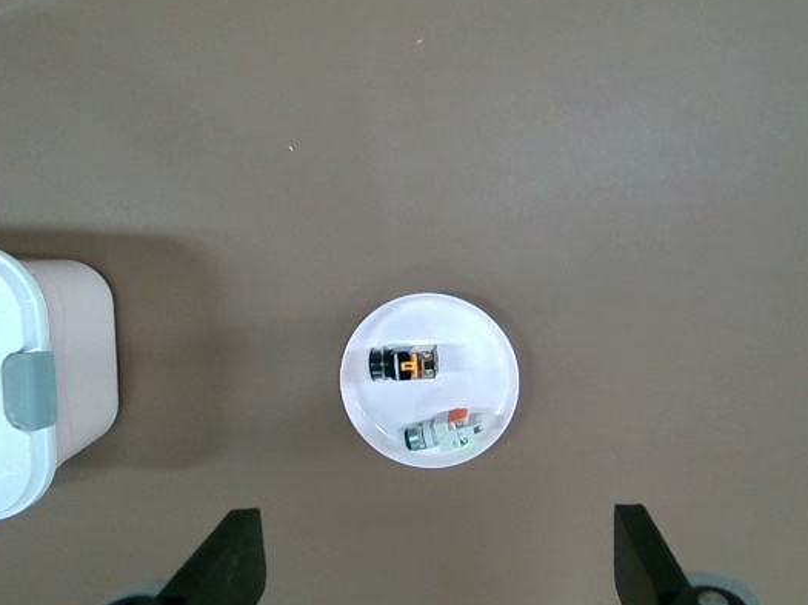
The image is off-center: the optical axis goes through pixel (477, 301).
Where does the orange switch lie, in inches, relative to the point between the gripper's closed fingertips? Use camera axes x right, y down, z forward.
[-2.3, 0.1, 16.5]
